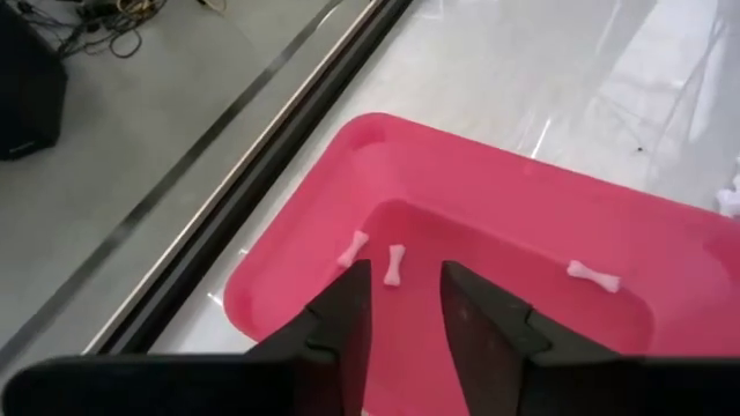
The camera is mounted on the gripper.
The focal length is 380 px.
Query: If the image were mirrored left to right before planning, on which side, right or left, would the pink bin @ [483, 208] appear?
Result: left
Query: Of the two upright gridlines in a rule-of-thirds overlay, which one, right or left, is more distant from the pink bin @ [483, 208]?
Result: left
